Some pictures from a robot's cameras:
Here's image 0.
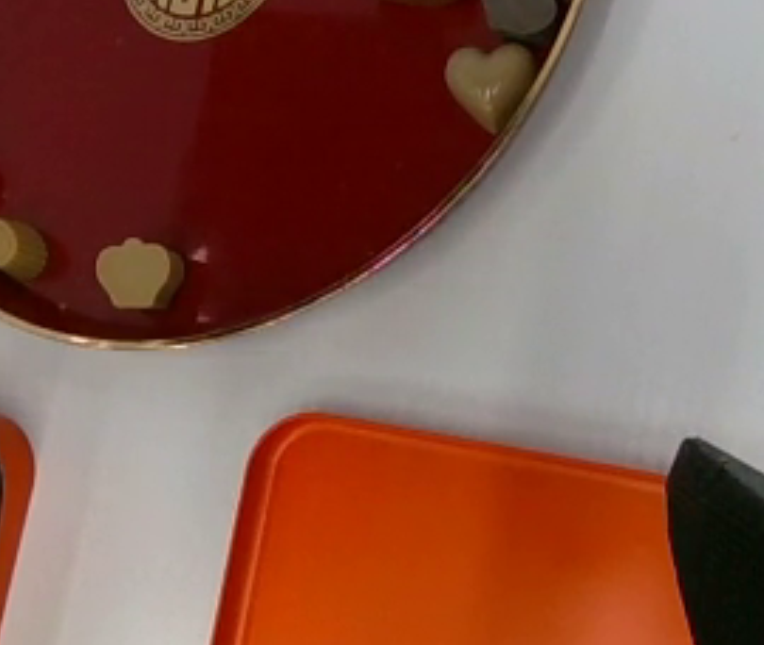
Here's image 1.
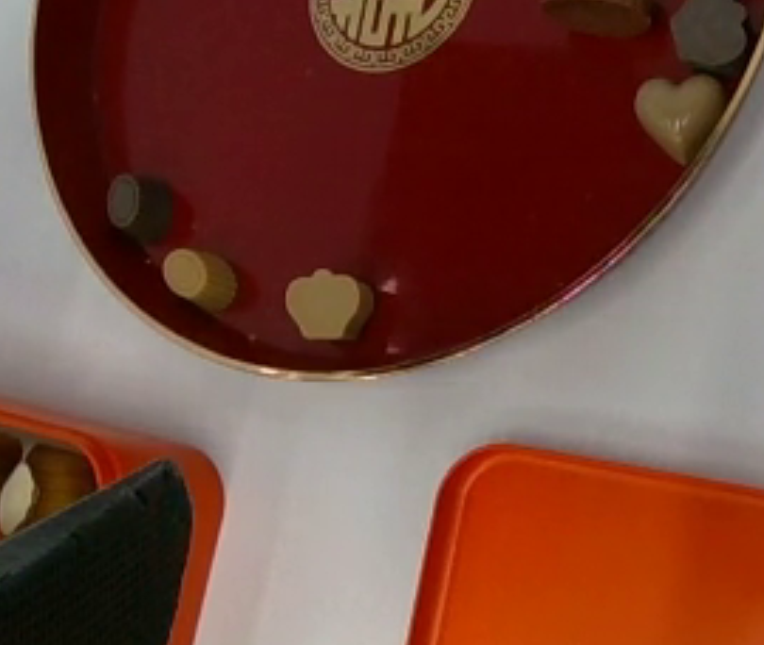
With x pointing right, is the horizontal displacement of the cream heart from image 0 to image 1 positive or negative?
positive
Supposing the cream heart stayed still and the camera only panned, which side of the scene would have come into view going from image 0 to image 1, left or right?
left
